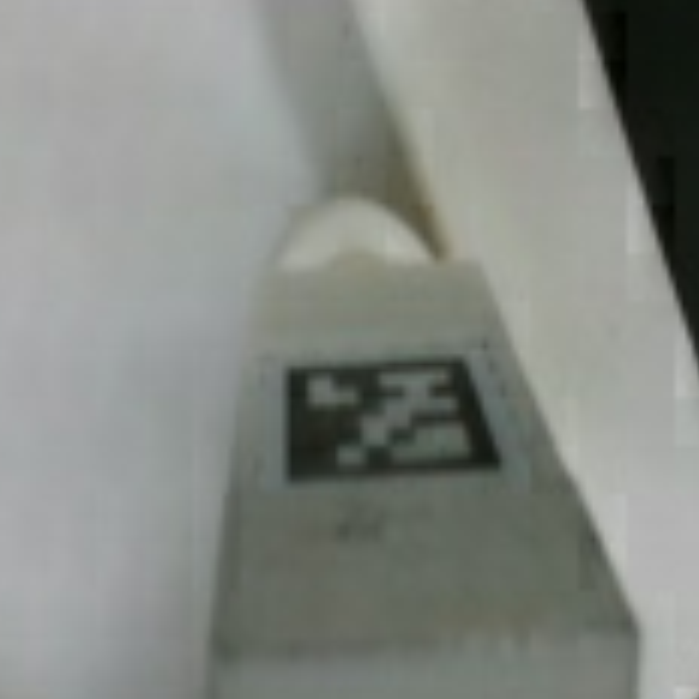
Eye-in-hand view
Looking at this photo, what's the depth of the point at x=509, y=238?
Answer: 14.0 centimeters.
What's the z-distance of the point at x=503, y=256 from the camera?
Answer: 14.0 centimeters.
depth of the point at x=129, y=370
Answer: 16.4 centimeters.
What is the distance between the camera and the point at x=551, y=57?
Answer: 13.8 centimeters.
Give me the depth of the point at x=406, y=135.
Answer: 15.2 centimeters.
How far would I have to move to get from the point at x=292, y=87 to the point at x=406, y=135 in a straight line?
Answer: 2.2 centimeters.
